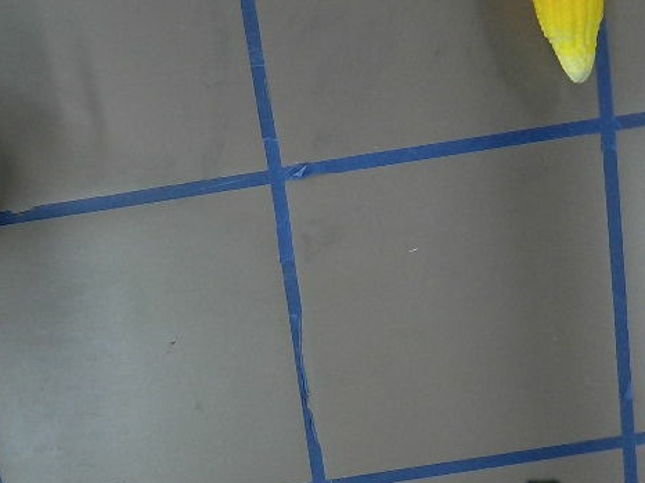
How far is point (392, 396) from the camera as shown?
0.48 m

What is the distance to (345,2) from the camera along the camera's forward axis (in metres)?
0.44

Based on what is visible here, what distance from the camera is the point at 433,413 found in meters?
0.48

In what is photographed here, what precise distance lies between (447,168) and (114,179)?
23.6 cm

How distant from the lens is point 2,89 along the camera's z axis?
1.417 ft

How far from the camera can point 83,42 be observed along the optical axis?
432 mm

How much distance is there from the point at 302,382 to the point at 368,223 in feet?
0.42

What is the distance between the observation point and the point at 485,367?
19.03 inches

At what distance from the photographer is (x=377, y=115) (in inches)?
17.86

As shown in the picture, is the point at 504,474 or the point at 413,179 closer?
the point at 413,179

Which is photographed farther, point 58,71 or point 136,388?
point 136,388

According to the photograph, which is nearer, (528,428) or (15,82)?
(15,82)

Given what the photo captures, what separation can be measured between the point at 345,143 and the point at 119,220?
0.556 ft

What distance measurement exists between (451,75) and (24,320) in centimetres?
35.2

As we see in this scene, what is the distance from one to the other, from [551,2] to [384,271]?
0.21 m

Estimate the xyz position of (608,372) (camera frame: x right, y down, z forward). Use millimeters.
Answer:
(214, 99, 491)

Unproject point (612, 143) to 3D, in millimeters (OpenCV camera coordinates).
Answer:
(205, -69, 469)

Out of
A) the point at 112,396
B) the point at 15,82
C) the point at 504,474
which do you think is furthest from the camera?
the point at 504,474

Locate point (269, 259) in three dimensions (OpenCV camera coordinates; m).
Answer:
(-0.039, 0.013, 0.461)

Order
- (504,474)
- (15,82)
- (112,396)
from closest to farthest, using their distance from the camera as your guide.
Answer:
(15,82)
(112,396)
(504,474)

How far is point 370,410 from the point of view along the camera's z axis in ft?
1.58

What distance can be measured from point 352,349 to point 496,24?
0.25 meters

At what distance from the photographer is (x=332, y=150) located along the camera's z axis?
0.45 metres
